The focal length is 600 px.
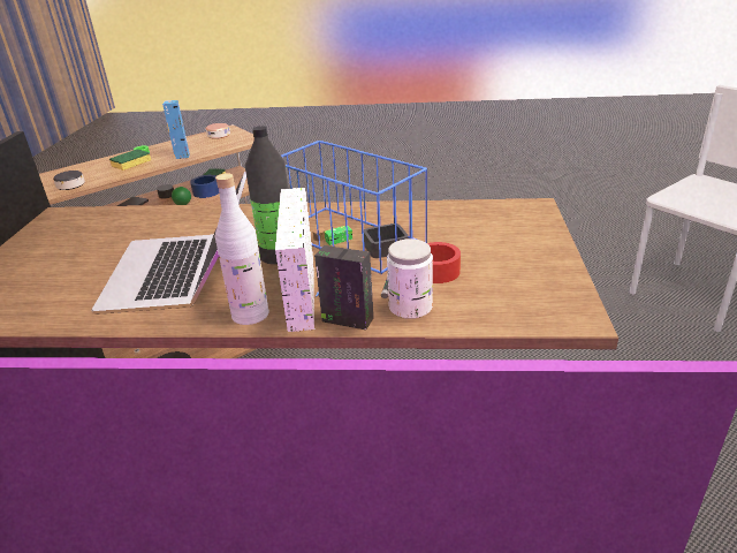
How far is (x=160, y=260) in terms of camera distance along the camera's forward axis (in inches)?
55.85

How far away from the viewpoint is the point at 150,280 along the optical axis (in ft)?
4.401

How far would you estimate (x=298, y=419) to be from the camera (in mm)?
774

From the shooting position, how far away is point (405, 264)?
1.120m

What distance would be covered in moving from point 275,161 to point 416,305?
44.0 centimetres

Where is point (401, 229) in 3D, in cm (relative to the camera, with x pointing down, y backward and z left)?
(-11.2, -143.0, -7.8)

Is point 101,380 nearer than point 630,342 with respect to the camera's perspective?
Yes

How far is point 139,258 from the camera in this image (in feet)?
4.704

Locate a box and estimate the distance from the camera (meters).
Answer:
(344, 286), 1.125 meters

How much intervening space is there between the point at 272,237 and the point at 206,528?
2.148 ft

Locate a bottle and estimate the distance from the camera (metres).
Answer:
(240,258), 1.121 metres

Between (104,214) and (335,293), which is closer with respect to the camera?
(335,293)

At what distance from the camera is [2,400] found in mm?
794

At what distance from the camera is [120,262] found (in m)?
1.424

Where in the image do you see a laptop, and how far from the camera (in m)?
(160, 273), 1.365 m

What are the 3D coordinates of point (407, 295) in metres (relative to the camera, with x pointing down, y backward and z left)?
(0.037, -1.152, -0.074)

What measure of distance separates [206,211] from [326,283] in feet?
2.238

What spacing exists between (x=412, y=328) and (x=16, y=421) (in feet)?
2.192

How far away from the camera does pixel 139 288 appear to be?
131.6 centimetres

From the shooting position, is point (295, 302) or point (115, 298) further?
point (115, 298)
